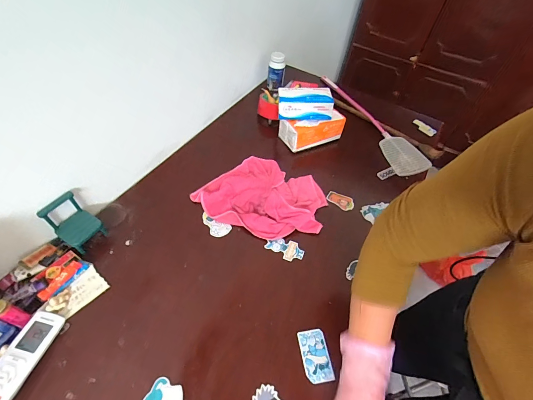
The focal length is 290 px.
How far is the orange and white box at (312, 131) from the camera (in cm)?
80.1
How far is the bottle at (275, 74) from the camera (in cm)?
93.5
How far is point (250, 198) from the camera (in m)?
0.652
